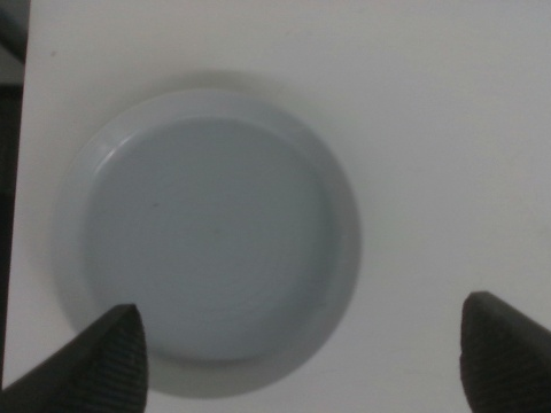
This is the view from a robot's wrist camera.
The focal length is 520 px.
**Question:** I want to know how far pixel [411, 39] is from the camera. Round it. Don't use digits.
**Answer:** thirty-six centimetres

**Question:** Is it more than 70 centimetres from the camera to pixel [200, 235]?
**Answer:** no

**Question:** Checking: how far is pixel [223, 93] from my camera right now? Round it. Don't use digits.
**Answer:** thirty-five centimetres

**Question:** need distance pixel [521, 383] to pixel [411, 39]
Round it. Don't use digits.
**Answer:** thirty-one centimetres

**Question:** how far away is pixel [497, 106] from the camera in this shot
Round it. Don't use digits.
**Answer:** thirty-five centimetres

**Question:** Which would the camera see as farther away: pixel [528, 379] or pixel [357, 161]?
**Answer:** pixel [357, 161]

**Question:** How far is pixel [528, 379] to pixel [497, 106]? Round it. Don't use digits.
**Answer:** thirty centimetres

